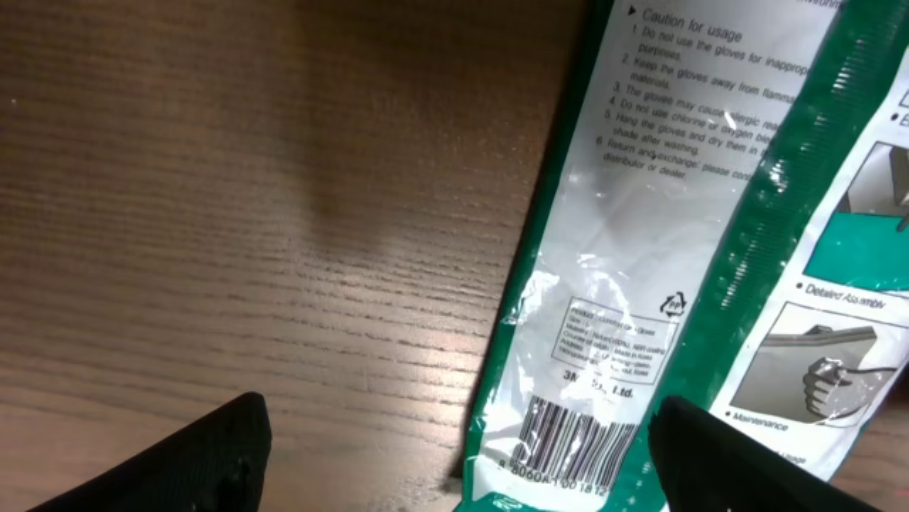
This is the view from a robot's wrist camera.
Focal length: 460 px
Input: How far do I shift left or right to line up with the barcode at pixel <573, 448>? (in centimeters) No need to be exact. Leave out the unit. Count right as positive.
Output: +4
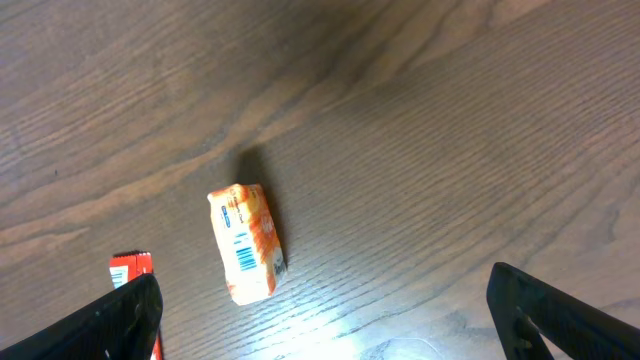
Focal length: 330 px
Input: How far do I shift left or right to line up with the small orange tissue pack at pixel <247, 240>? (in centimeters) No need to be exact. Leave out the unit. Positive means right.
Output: -4
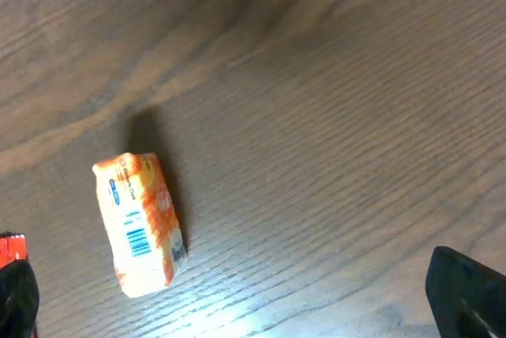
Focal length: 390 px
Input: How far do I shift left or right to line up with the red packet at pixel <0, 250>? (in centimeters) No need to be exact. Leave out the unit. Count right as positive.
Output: -16
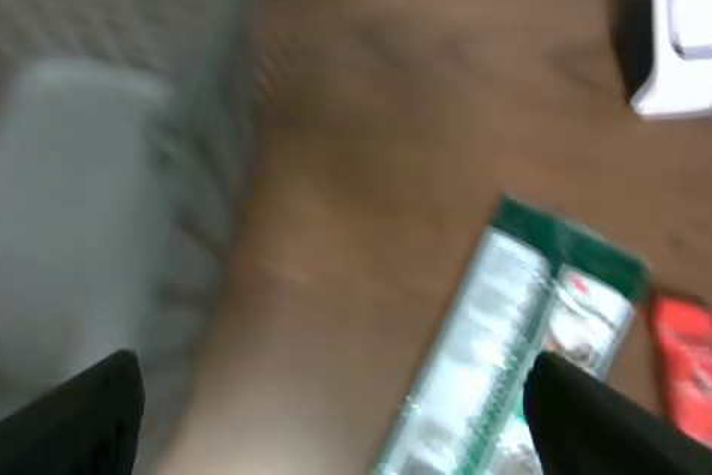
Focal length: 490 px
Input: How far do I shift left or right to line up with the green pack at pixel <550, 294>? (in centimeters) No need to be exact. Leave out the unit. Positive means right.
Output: +19
